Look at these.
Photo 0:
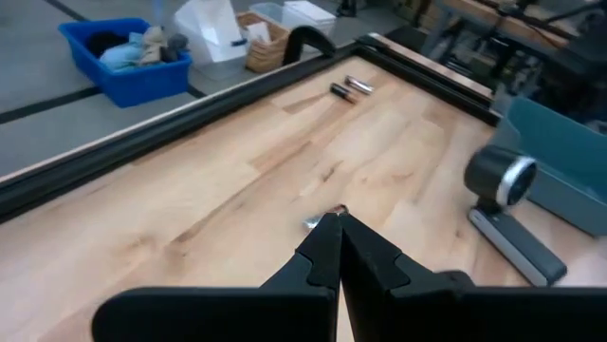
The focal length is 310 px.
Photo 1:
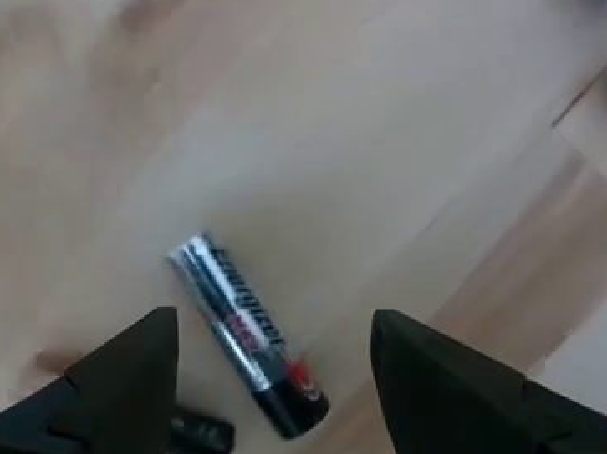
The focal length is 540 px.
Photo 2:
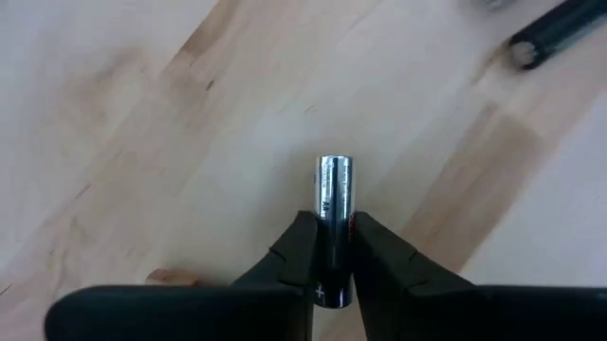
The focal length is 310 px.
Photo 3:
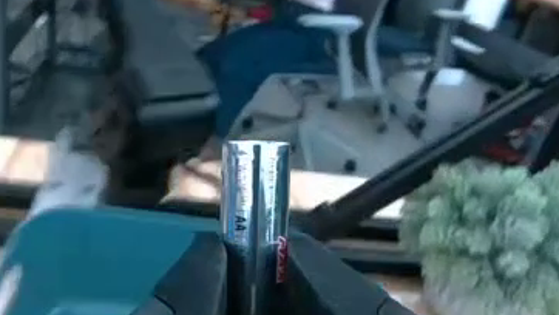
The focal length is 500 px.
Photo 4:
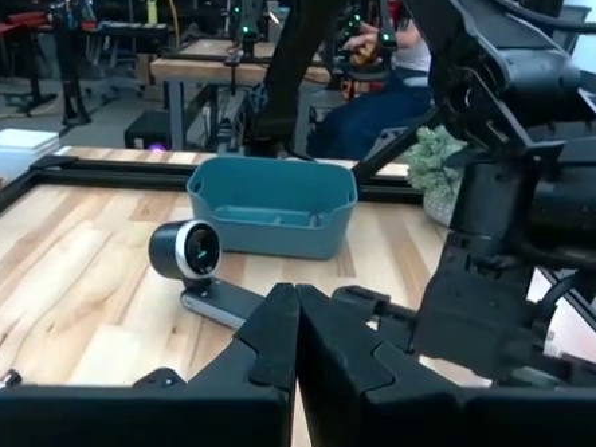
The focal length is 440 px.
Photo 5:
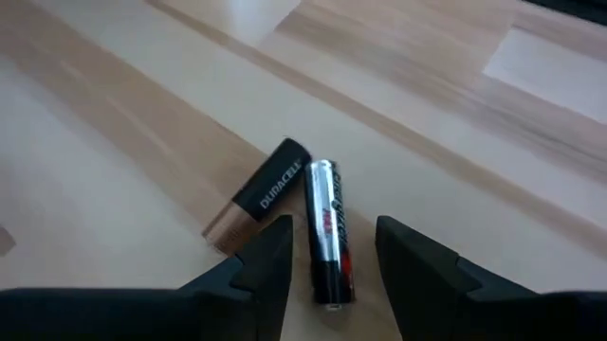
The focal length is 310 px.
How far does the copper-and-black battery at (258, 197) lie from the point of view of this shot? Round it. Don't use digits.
eleven centimetres
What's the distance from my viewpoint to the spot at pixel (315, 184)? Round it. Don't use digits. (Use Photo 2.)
ten centimetres
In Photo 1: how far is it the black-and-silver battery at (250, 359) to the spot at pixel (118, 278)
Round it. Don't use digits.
four centimetres
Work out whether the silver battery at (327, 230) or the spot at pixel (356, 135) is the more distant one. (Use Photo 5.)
the spot at pixel (356, 135)
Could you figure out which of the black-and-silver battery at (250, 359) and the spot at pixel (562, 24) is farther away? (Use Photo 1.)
the spot at pixel (562, 24)
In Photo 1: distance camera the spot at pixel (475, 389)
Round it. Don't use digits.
seven centimetres
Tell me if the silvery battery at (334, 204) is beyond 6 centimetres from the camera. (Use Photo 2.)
yes
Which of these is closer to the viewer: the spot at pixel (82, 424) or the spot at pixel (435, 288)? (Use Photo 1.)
the spot at pixel (82, 424)
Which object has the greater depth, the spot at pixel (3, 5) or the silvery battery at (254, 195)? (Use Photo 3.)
the spot at pixel (3, 5)
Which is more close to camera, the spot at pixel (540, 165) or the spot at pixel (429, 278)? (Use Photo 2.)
the spot at pixel (429, 278)
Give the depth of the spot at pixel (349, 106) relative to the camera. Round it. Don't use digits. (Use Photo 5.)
thirteen centimetres
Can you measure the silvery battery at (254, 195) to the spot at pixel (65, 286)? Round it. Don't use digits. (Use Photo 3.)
twenty-eight centimetres
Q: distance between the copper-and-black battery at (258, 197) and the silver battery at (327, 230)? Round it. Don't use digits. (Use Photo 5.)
three centimetres
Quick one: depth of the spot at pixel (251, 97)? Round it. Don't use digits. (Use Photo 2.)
eleven centimetres
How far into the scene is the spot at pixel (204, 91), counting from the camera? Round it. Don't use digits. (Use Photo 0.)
one hundred eighty-four centimetres
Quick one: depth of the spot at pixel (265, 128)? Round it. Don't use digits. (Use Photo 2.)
eleven centimetres
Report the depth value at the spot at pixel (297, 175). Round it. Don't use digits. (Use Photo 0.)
thirty-four centimetres
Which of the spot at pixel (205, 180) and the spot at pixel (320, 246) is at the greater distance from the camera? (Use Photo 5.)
the spot at pixel (205, 180)
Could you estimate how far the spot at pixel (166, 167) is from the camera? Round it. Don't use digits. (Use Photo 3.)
thirty-nine centimetres
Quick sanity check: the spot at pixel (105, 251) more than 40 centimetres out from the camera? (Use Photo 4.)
yes
